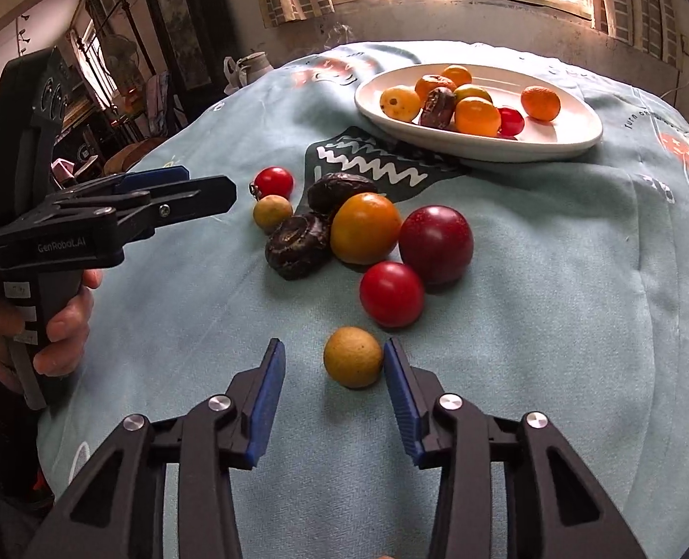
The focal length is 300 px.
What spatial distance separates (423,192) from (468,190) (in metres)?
0.03

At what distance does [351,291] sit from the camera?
0.16 metres

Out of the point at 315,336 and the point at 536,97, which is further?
the point at 536,97

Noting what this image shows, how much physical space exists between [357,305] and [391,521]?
0.345 feet

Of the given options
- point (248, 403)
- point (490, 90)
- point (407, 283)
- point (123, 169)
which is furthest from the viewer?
point (123, 169)

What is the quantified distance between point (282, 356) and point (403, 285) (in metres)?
0.06

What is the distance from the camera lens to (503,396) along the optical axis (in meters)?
0.11

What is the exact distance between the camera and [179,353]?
0.509 feet

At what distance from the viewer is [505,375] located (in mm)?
111

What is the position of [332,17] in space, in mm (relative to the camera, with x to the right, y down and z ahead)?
(-41, -1117, 901)

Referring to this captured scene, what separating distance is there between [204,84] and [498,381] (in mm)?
1845

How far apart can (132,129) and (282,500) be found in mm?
3223

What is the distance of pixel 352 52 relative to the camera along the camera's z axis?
0.48 meters

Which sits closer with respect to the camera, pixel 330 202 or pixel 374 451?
pixel 374 451

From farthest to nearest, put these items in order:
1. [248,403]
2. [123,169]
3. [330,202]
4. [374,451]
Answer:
[123,169] > [330,202] > [374,451] > [248,403]

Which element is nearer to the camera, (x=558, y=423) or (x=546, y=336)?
(x=558, y=423)

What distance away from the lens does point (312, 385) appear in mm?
130

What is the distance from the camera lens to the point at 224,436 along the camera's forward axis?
0.07 metres

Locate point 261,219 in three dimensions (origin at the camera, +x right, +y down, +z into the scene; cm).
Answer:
(-5.5, -4.0, 19.1)

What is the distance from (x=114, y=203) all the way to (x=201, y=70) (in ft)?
5.68

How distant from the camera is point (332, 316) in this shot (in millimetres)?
151

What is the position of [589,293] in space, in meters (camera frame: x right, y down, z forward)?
(0.125, 0.008, 0.113)

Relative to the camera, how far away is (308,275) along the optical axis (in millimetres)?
172
